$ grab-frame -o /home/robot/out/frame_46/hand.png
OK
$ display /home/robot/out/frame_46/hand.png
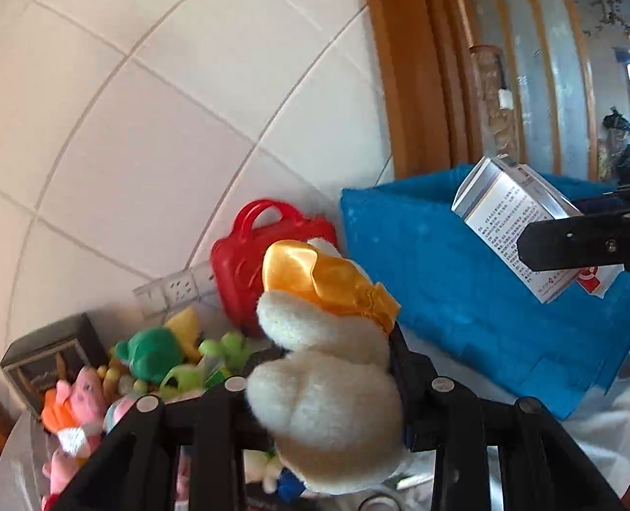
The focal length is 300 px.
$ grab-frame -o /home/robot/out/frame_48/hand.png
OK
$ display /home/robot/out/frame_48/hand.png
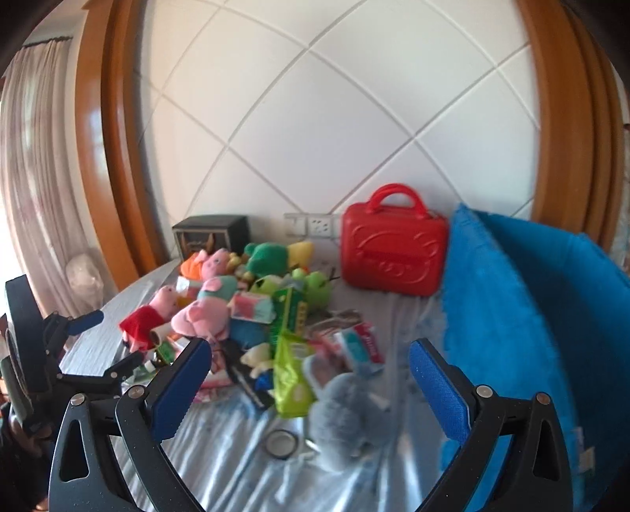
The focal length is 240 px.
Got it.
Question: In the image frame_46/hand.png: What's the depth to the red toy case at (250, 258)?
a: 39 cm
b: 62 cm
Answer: b

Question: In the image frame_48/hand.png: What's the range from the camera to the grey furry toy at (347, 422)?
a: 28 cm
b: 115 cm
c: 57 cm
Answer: a

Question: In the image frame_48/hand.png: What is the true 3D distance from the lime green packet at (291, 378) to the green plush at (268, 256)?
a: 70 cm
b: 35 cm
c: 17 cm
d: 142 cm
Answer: b

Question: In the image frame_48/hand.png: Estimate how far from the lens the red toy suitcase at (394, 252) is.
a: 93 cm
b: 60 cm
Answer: b

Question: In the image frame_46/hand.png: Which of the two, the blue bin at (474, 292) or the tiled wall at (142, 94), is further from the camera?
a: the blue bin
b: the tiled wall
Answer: b

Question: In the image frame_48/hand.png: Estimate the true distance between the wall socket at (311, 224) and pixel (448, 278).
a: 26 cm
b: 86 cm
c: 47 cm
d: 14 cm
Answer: c

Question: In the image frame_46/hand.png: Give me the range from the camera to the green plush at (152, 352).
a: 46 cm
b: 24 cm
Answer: a

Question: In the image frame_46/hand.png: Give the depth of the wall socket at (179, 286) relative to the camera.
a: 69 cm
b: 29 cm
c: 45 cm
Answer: a

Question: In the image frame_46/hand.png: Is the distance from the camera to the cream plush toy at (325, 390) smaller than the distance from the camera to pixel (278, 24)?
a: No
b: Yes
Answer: b

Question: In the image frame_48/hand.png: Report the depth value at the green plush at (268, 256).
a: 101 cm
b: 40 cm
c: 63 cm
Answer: c

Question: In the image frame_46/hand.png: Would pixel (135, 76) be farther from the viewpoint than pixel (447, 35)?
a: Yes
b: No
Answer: b

